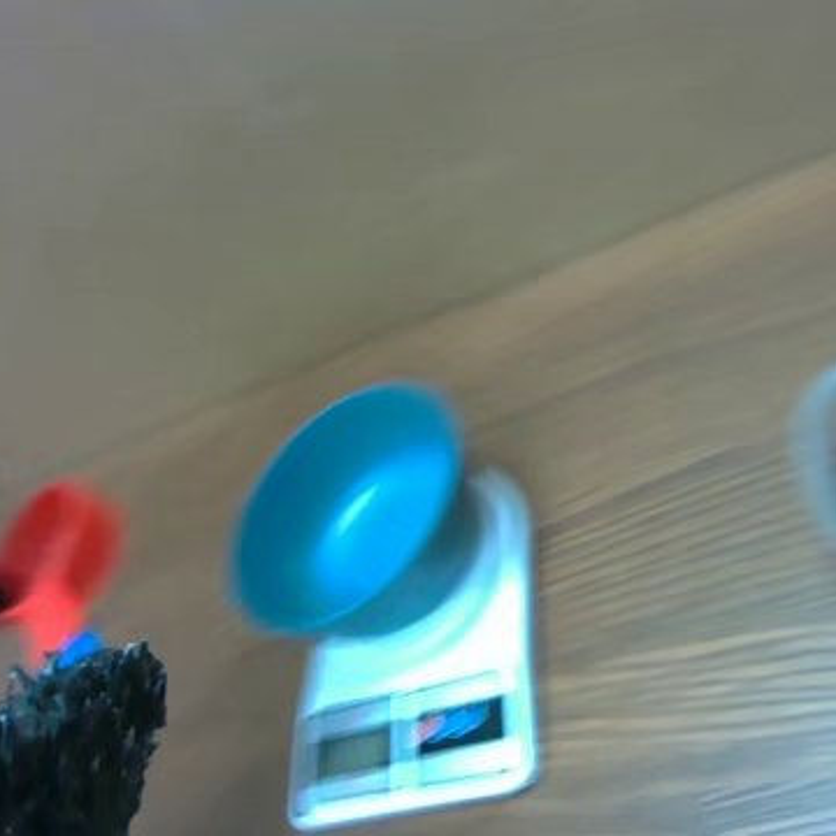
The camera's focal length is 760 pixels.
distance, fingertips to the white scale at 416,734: 0.37 meters
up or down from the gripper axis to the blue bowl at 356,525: down
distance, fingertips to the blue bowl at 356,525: 0.45 meters
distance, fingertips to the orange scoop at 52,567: 0.31 meters
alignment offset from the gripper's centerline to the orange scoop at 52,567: left: 0.21 meters and down: 0.12 meters
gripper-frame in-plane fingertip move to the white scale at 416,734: left: 0.07 meters and down: 0.27 meters
